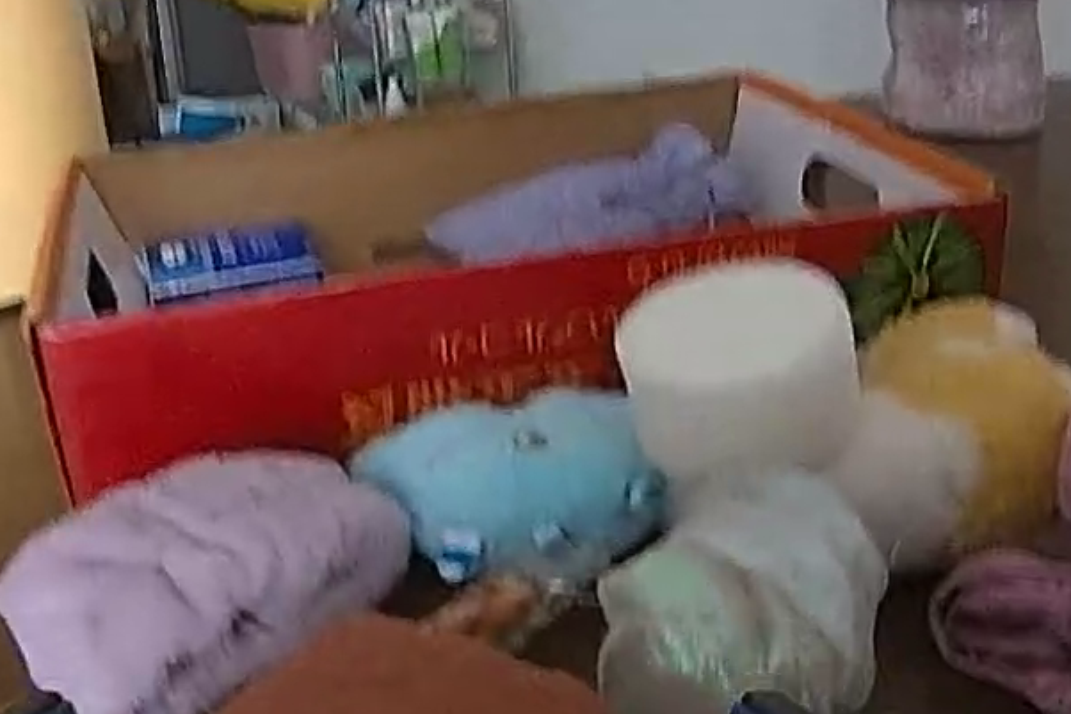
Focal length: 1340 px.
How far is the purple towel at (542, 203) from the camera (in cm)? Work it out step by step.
Real size: about 14.0 cm
Edges: (430, 224), (733, 169)
Apparent size = sqrt((733 - 430)^2 + (224 - 169)^2) = 308 px
Distance from the camera = focal length * real size / apparent size = 1340 * 14.0 / 308 = 60.9 cm
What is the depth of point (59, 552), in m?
0.32
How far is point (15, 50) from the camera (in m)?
0.59
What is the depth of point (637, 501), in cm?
34.6
